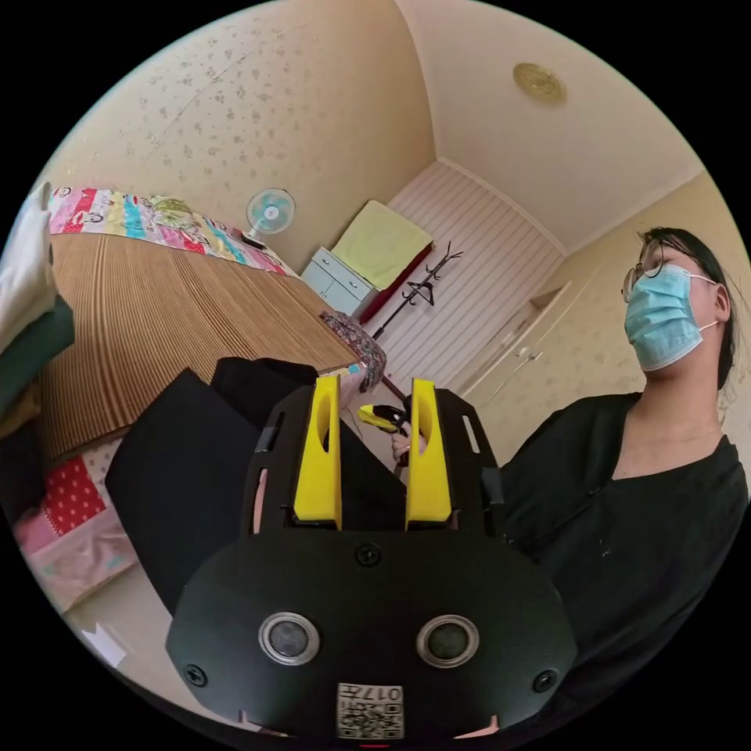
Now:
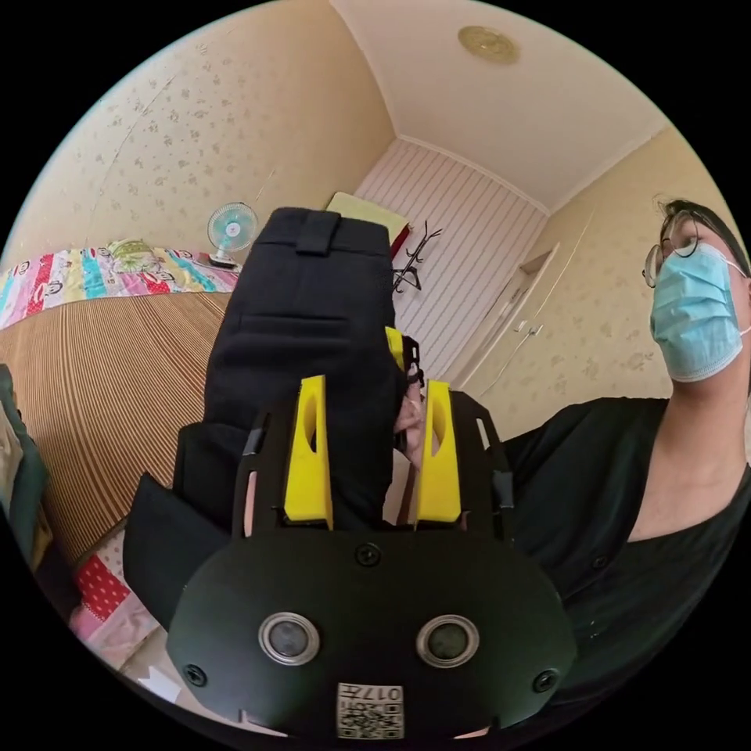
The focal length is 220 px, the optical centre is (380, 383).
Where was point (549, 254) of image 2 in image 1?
[559, 291]
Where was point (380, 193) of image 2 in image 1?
[411, 208]
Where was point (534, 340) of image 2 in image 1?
[533, 364]
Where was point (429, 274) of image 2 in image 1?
[443, 292]
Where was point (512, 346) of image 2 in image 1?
[511, 369]
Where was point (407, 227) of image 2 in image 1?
[431, 245]
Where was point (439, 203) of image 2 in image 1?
[464, 226]
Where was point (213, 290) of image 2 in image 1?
[243, 263]
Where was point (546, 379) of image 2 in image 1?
[538, 399]
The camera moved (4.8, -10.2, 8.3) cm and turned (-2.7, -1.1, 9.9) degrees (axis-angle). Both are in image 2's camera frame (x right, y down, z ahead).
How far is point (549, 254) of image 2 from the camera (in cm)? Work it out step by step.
In image 1: (559, 291)
Lens distortion: too large to triangulate
Depth by eye ≈ 184.0 cm
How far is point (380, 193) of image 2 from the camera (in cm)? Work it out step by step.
In image 1: (411, 208)
Lens distortion: too large to triangulate
Depth by eye ≈ 284.5 cm
